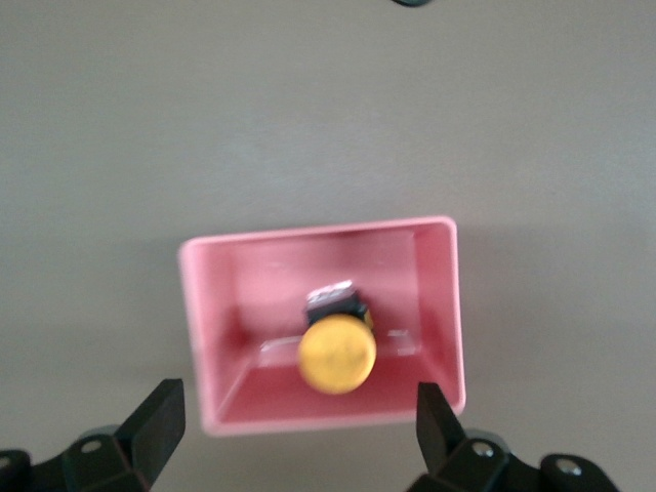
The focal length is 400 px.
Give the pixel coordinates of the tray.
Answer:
(220, 319)

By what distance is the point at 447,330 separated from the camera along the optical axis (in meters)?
0.23

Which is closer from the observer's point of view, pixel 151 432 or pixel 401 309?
pixel 151 432

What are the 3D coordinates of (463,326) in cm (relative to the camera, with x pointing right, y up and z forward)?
(9.7, -5.7, 28.8)

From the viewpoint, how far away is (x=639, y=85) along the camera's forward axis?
0.27m

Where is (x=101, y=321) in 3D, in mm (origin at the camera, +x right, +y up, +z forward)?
(-167, -54, 288)

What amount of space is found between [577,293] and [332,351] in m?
0.20

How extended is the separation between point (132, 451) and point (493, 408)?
10.34 inches

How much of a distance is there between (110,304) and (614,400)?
37.9 cm

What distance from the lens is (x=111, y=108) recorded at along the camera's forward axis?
0.895ft

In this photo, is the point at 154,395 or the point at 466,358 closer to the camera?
the point at 154,395

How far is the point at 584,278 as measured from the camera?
284 mm

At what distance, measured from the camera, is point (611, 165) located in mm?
276

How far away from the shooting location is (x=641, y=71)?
0.885ft

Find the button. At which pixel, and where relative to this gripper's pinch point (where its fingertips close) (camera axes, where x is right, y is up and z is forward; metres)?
(336, 354), offset (0.014, 0.006, 0.037)

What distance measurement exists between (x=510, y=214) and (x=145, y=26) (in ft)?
0.93

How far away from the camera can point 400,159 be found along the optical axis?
10.85 inches

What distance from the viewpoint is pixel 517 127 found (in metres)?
0.27

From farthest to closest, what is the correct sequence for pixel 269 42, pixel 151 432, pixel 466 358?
pixel 466 358 > pixel 269 42 > pixel 151 432
